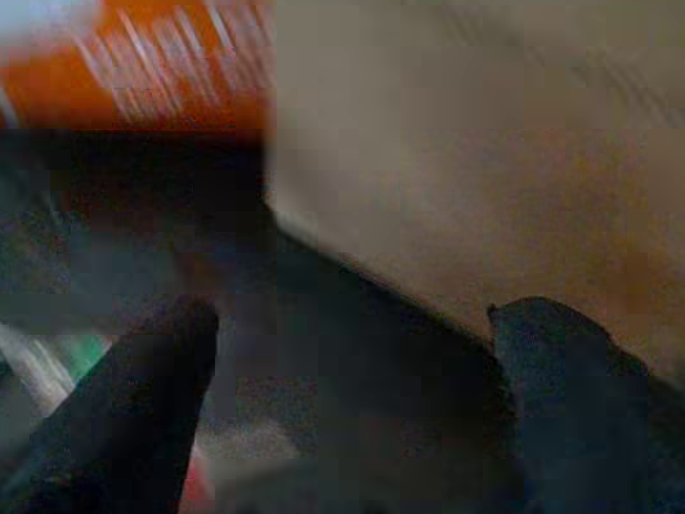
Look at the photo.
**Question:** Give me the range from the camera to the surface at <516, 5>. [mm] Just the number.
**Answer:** 123

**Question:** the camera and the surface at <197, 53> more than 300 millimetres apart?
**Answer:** No.

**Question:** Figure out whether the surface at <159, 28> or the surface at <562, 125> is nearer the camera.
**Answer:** surface at <562, 125>

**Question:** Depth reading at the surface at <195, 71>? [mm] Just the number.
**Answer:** 206

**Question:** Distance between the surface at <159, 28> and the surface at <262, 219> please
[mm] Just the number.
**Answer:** 88

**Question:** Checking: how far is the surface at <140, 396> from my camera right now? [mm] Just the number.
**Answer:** 69

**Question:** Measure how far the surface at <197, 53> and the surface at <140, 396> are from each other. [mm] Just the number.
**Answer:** 164

